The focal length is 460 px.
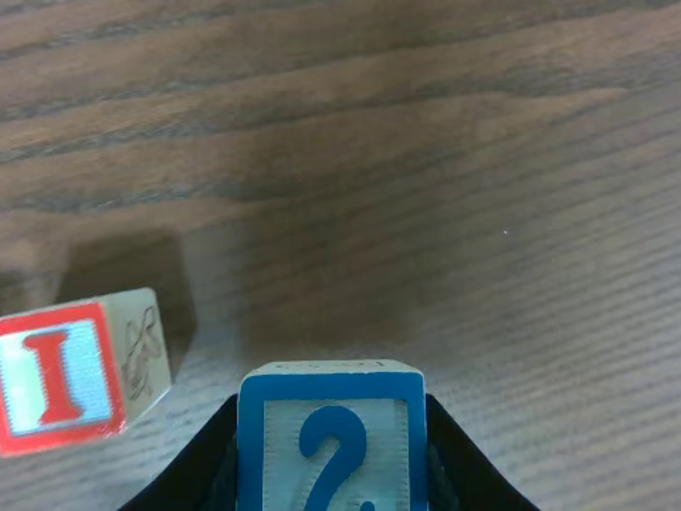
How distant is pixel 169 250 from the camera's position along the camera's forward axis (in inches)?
5.01

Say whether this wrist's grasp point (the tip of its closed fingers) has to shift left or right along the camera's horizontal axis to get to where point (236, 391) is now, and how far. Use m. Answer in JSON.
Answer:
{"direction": "left", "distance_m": 0.026}

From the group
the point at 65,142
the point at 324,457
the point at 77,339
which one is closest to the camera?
the point at 324,457

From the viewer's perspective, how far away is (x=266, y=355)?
0.129 m

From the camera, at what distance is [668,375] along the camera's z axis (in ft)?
0.439

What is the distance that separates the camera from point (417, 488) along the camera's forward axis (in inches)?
2.84

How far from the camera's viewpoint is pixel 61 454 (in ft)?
0.418

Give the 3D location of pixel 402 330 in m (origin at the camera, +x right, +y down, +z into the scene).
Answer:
(0.017, 0.021, 0.131)

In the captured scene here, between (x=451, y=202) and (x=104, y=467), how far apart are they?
0.406 ft

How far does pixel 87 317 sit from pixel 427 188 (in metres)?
0.091

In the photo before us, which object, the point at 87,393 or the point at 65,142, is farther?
the point at 65,142

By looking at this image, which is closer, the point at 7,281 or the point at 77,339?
the point at 77,339

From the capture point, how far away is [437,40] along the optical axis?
12.9 cm

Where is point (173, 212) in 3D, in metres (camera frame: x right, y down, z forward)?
(-0.047, -0.012, 0.127)

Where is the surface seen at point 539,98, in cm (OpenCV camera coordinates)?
(5.6, -4.4, 13.1)

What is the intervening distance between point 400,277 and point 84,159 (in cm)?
9.4

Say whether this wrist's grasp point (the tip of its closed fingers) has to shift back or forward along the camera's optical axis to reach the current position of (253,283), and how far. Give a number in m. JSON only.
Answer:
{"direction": "forward", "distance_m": 0.033}

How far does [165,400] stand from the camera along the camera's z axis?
128 mm

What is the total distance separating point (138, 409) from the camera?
0.345 feet

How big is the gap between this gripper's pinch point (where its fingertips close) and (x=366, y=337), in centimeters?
3.8

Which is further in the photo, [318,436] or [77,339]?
[77,339]

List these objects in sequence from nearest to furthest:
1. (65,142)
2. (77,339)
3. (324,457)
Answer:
(324,457) → (77,339) → (65,142)

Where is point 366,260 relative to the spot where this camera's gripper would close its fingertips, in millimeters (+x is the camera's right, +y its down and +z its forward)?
(11, -32, 35)

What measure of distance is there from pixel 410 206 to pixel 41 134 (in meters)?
0.105

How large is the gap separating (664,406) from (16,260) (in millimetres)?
189

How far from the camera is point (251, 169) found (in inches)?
5.04
